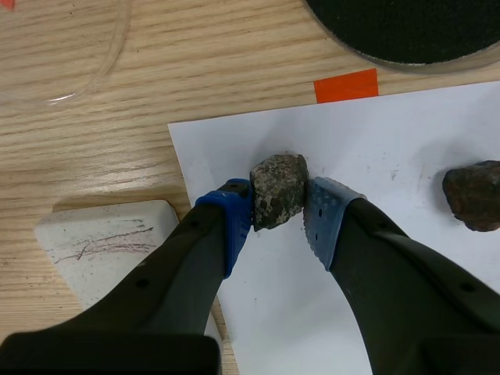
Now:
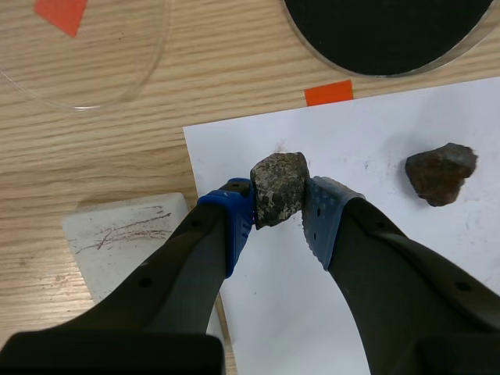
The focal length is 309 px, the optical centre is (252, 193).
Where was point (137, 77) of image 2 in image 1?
[101, 64]
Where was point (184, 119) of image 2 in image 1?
[163, 117]
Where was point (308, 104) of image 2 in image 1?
[318, 100]
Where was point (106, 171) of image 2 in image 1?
[79, 174]
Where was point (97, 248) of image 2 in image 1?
[76, 258]
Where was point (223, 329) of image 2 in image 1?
[220, 330]
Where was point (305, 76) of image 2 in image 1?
[316, 63]
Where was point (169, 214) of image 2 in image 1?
[151, 228]
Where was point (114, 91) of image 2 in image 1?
[74, 81]
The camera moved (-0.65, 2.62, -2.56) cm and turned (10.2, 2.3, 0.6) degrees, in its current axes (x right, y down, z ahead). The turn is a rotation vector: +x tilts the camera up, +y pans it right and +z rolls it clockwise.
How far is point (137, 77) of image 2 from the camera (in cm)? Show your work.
Match in image 1: (101, 64)
Lens distortion: small
With the camera's turn undone = (101, 64) rotated by (-10.2, -2.3, -0.6) degrees = (93, 124)
Shift in y = 124 - 77 = 47 px
Pixels from centre = 124 - 193 = -69 px
Depth = (focal length * move down - pixels from centre * move ahead) / shift = (309 * 2.62 - (-69) * (-2.56)) / 47 = (809.58 - 176.64) / 47 = 632.94 / 47 = 13.5 cm
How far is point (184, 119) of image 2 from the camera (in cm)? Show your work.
Match in image 1: (163, 117)
Lens distortion: small
With the camera's turn undone = (163, 117) rotated by (-10.2, -2.3, -0.6) degrees = (151, 174)
Shift in y = 174 - 119 = 55 px
Pixels from centre = 174 - 193 = -19 px
Depth = (focal length * move down - pixels from centre * move ahead) / shift = (309 * 2.62 - (-19) * (-2.56)) / 55 = (809.58 - 48.64) / 55 = 760.94 / 55 = 13.8 cm
